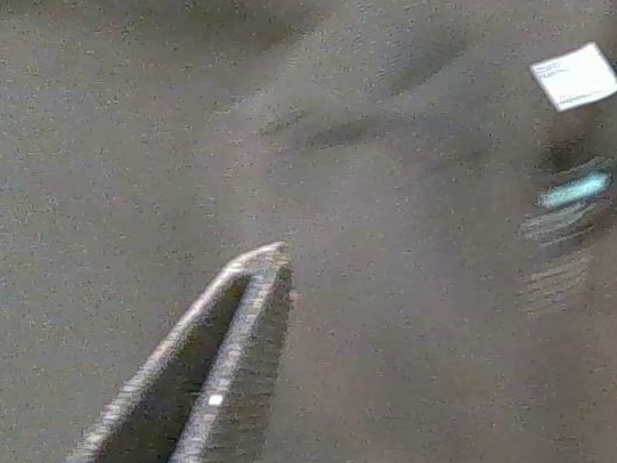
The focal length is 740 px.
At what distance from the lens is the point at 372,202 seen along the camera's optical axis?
0.23m

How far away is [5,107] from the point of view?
0.27m

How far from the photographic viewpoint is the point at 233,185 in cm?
24.2

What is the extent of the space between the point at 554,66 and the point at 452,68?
34 millimetres

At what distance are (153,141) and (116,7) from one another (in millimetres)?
53

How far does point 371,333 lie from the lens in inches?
8.50

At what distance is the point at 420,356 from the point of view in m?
0.21

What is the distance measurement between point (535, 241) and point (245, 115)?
4.03 inches

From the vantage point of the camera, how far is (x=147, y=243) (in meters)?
0.24

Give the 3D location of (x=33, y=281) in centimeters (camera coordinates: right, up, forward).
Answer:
(-8.1, -1.6, 23.9)

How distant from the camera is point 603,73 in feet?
0.76

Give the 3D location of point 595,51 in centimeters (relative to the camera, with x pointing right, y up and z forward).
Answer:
(9.5, 6.0, 23.4)

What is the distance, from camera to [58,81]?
268 mm

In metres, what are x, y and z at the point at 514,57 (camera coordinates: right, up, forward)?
(0.068, 0.057, 0.238)

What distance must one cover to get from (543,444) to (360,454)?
0.170ft

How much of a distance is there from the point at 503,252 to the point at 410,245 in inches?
1.14

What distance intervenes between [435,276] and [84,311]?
10.5 centimetres

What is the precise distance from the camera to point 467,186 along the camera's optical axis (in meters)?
0.23
